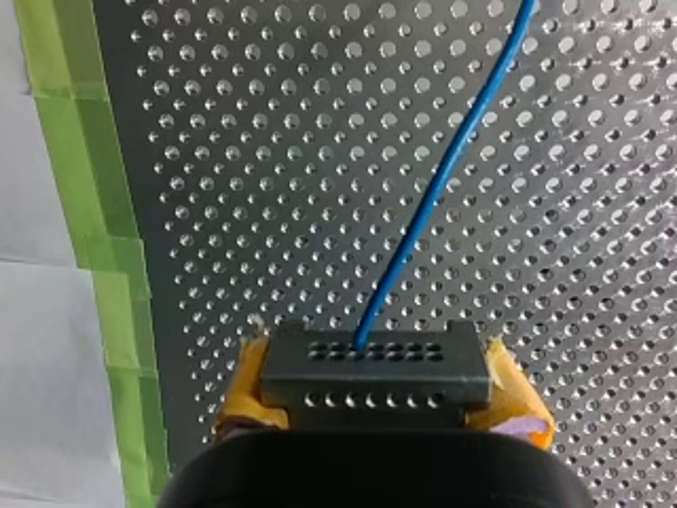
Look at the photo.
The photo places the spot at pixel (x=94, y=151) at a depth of 42 centimeters.
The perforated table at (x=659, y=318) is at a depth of 41 centimeters.
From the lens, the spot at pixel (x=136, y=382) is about 50 centimeters away.
